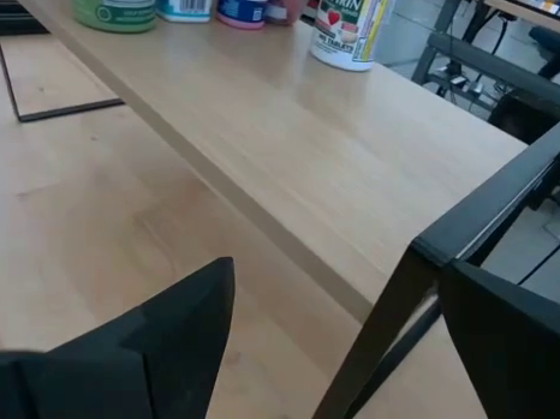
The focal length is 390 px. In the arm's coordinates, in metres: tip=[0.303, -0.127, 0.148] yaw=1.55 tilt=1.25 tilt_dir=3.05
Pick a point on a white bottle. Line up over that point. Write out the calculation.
White bottle: at (177, 11)
Going straight down, the gripper lands: below the image
Offset right in the image ~ -0.098 m
Offset up in the image ~ 0.222 m
Image right, in the arm's axes = (cos(yaw), sin(yaw)) = (cos(1.55), sin(1.55)) = (0.021, 1.000)
Image up, in the arm's axes = (-sin(yaw), cos(yaw)) = (-1.000, 0.021)
Move = offset right * image right + offset up * image up = -0.098 * (0.021, 1.000) + 0.222 * (-1.000, 0.021) = (-0.224, -0.093) m
New position = tip + move = (0.303, -0.127) + (-0.224, -0.093) = (0.079, -0.220) m
Distance to move = sqrt((-0.224)**2 + (-0.093)**2) = 0.243 m
Lined up to begin with (within 0.02 m)? 0.243 >= 0.02, so no
